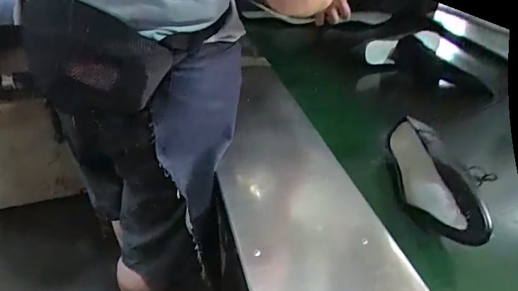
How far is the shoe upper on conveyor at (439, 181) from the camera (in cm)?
68.3
